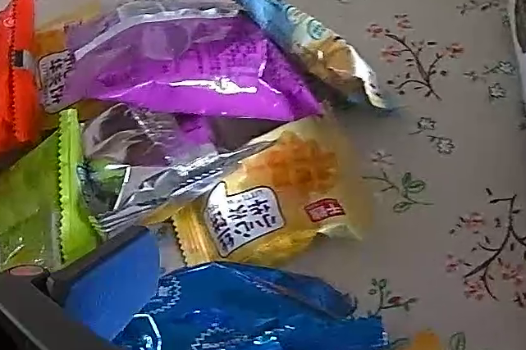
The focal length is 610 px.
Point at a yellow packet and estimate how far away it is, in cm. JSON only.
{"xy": [296, 191], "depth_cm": 25.7}
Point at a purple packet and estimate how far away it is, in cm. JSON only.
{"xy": [159, 57], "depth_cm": 23.1}
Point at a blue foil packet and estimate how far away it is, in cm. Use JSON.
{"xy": [232, 331], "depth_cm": 16.9}
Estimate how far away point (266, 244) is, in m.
0.24
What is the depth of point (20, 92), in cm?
24.1
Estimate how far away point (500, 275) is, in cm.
25.5
